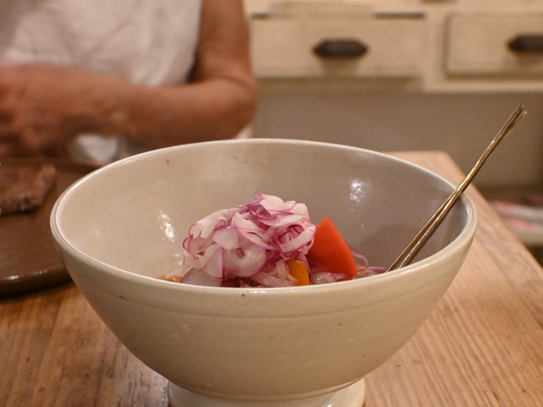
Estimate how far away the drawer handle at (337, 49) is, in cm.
153.5
